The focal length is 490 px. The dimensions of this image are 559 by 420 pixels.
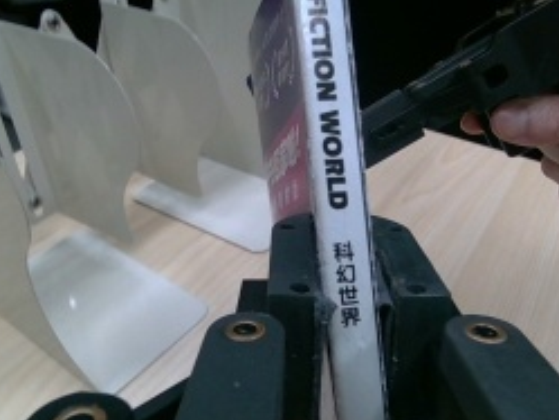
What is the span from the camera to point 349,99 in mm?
79

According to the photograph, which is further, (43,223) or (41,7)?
(41,7)

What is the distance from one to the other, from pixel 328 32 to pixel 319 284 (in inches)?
1.62

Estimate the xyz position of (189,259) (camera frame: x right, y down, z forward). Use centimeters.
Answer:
(-6.5, 3.6, 35.6)

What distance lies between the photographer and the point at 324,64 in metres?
0.079

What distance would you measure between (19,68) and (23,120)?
0.112 feet

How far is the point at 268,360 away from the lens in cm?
6.5

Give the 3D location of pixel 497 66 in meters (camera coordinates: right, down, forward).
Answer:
(0.083, -0.055, 0.186)

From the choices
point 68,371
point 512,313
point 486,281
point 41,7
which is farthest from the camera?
point 41,7

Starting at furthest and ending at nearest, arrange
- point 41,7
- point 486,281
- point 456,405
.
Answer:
point 41,7 → point 486,281 → point 456,405

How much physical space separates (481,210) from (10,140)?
35.7 centimetres

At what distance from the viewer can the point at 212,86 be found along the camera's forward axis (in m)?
0.319

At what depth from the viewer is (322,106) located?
79 millimetres

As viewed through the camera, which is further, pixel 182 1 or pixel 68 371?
pixel 182 1

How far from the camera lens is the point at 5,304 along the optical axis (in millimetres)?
287

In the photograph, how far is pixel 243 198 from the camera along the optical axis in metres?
0.415

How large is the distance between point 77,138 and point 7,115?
0.194 feet

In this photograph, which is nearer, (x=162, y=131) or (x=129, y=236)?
(x=129, y=236)

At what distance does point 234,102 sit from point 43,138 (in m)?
0.154

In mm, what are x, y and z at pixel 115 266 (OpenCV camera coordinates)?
(-116, 40, 349)

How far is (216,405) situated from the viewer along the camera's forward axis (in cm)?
5.7

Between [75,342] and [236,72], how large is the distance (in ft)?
0.764

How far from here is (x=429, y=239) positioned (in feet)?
1.222
